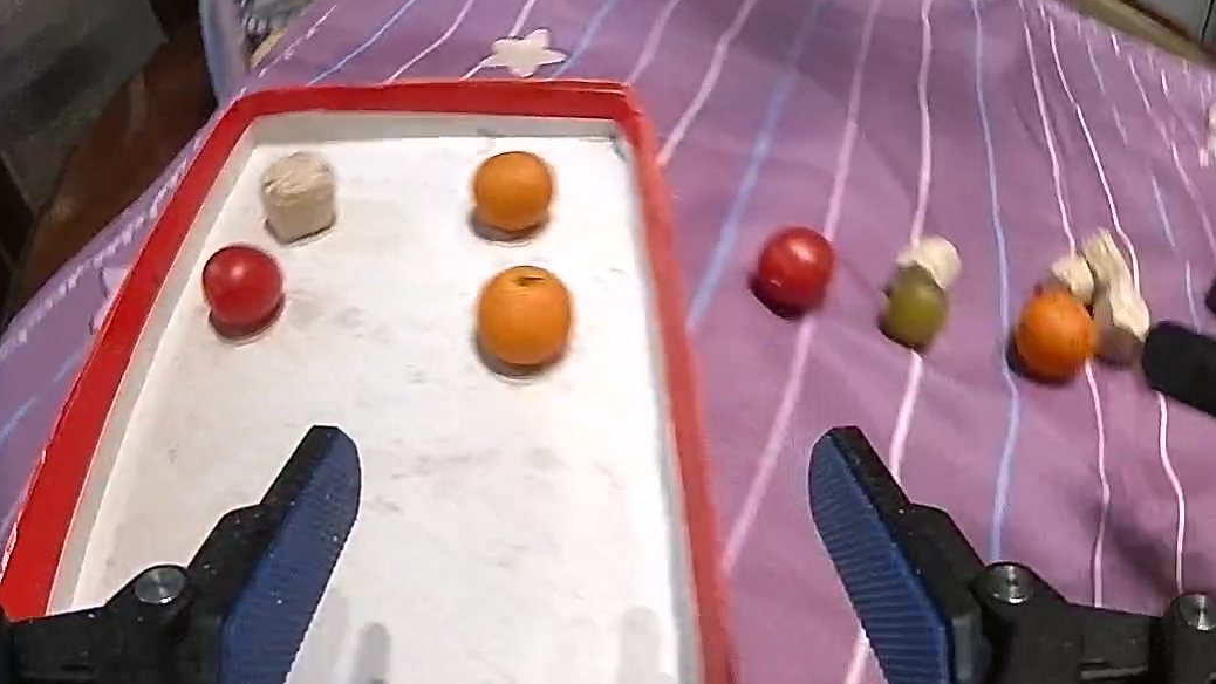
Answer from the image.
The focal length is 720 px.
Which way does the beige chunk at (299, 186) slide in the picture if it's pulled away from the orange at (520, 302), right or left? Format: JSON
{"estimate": "left"}
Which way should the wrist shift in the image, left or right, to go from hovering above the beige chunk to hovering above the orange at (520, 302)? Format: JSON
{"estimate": "right"}
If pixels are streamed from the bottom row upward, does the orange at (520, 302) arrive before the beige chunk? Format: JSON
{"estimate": "yes"}
